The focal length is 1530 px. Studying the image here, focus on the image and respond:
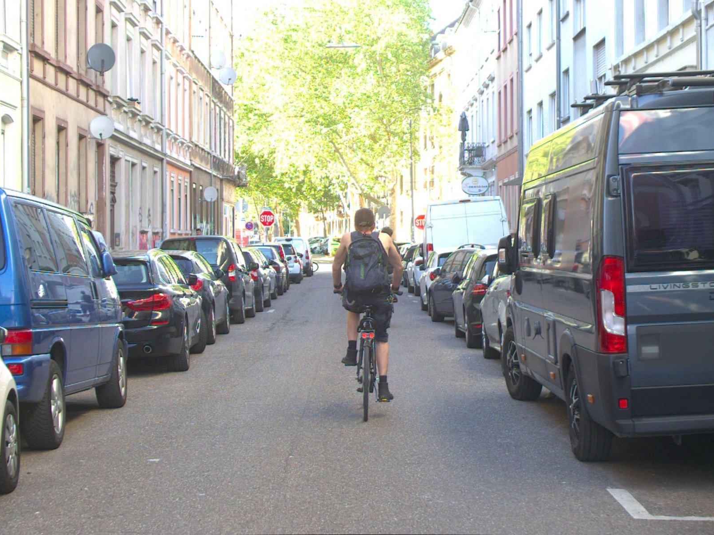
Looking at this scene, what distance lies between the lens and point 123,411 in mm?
13994

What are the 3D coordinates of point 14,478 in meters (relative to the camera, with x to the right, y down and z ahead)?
(-2.05, 1.26, 9.16)

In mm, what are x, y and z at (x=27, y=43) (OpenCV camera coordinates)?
(-6033, -4078, 28028)

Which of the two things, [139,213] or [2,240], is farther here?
[139,213]

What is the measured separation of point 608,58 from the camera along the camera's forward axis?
1391 inches

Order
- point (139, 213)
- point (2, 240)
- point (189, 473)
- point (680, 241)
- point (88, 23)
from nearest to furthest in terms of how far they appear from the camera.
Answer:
1. point (680, 241)
2. point (189, 473)
3. point (2, 240)
4. point (88, 23)
5. point (139, 213)

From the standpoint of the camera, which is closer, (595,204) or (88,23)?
(595,204)

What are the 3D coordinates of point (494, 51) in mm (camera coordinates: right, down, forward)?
(6034, -9427, 67053)

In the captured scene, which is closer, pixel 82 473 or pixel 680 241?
pixel 680 241

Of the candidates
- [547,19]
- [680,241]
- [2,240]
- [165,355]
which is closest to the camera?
[680,241]

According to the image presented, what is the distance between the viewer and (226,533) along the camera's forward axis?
26.0 feet

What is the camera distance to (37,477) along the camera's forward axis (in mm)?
10126

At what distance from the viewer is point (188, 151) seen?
53.0 meters

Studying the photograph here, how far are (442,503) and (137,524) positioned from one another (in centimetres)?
179

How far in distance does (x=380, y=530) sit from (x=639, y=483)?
240 centimetres

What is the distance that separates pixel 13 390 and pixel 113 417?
4441 millimetres

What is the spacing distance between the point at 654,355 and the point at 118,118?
28467mm

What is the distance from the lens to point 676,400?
30.5 feet

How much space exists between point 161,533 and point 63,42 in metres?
25.3

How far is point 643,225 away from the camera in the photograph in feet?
30.8

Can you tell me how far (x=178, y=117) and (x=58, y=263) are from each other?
39.3m

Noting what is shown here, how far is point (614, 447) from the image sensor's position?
10.4m

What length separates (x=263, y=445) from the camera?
37.1ft
